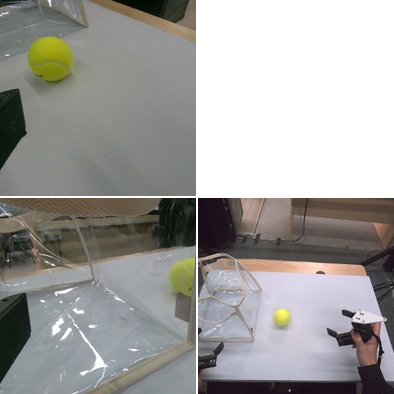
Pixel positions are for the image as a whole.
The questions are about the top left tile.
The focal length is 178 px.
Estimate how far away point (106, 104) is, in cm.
25.0
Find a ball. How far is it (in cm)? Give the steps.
Location: (50, 58)
Edge pixels: (28, 58), (73, 58)
Apparent span = 73 - 28 = 45 px
Physical span: about 6.3 cm
Distance from the camera = focal length * physical span / apparent span = 178 * 6.3 / 45 = 24.9 cm
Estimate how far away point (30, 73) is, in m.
0.300
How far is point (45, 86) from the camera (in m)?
0.278
